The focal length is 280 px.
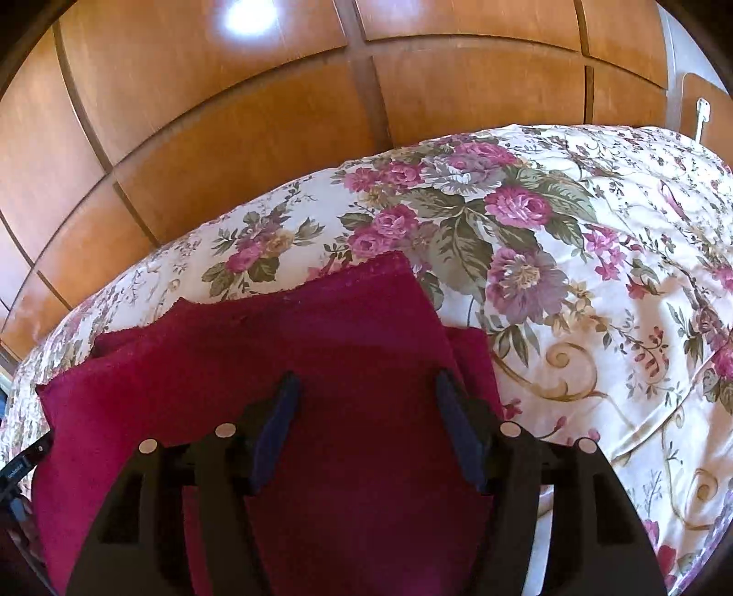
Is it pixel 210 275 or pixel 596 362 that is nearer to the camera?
pixel 596 362

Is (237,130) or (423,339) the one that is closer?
(423,339)

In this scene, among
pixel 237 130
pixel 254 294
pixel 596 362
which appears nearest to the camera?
pixel 596 362

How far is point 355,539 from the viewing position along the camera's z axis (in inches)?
3.18

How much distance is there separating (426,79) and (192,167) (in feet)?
1.094

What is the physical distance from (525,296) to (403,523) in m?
0.128

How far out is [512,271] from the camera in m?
0.153

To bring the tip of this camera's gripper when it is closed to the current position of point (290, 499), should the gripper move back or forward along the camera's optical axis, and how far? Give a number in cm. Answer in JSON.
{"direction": "back", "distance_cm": 3.6}

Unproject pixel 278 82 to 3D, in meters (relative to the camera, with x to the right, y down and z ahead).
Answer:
(-0.105, -0.272, 0.248)

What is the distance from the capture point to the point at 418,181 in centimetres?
23.0

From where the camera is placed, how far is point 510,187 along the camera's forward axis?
20.0cm

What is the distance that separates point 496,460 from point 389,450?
1.81 inches

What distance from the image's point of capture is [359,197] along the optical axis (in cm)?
22.9

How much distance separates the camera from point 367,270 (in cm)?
14.4

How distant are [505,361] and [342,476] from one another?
8.9 centimetres

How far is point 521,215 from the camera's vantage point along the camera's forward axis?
18.0cm

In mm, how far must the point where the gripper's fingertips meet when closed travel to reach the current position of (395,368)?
20

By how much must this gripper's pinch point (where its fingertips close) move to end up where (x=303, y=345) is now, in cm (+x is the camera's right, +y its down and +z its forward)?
(-3.0, -1.9, 0.1)

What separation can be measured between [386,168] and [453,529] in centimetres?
27.8

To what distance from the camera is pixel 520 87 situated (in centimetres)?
27.4

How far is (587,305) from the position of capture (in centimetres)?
12.4

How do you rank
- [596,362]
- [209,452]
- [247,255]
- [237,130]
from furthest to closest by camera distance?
[237,130]
[247,255]
[596,362]
[209,452]

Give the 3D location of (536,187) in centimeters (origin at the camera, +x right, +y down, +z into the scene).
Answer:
(14.6, -10.3, 19.5)

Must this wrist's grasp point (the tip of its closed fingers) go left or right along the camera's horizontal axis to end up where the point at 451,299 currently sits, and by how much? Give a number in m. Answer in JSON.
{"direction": "right", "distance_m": 0.046}

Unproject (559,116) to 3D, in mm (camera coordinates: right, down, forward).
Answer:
(322, -319, 306)

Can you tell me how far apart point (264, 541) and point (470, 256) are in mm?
190

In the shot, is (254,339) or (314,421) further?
(254,339)
